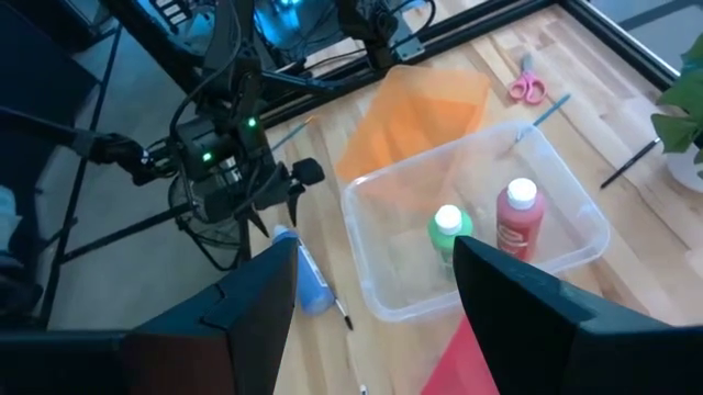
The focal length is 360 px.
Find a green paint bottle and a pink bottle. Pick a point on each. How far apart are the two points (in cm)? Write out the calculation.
Green paint bottle: pixel (450, 224), depth ~ 38.2 cm
Pink bottle: pixel (521, 199), depth ~ 37.0 cm
Difference across the image ~ 7.5 cm
Depth difference = 38.2 - 37.0 = 1.2 cm
Total distance = sqrt(difference across the image**2 + depth difference**2) = sqrt(7.5**2 + 1.2**2) = 7.6 cm
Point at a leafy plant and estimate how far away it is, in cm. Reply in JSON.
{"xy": [679, 130], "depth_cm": 37.1}
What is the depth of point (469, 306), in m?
0.096
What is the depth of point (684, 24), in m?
1.500
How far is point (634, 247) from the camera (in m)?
0.460
